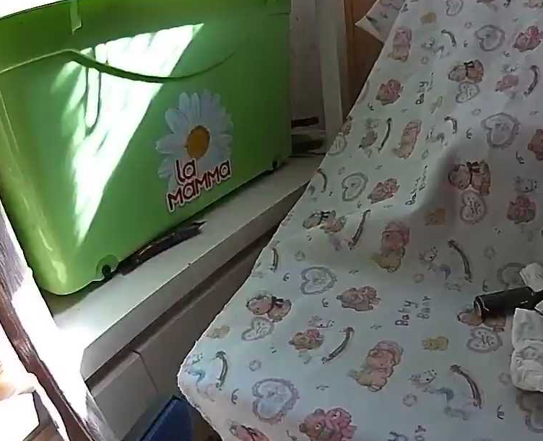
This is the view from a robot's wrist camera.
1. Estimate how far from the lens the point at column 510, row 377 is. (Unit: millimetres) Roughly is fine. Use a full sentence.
The distance between the lens and the point at column 510, row 377 is 238mm.
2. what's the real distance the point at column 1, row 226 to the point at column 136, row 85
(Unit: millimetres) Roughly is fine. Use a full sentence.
As the crow flies, the point at column 1, row 226 to the point at column 136, row 85 is 174mm.
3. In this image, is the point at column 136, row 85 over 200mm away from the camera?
Yes.
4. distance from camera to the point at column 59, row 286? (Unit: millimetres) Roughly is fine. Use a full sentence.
From the viewpoint of this photo, the point at column 59, row 286 is 375mm away.
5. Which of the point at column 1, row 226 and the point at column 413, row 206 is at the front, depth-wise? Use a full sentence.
Of the point at column 1, row 226 and the point at column 413, row 206, the shallower in depth is the point at column 1, row 226.
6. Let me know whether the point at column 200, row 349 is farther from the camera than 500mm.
No.
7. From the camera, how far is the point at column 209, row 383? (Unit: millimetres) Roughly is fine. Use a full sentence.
Measured from the camera, the point at column 209, row 383 is 290mm away.
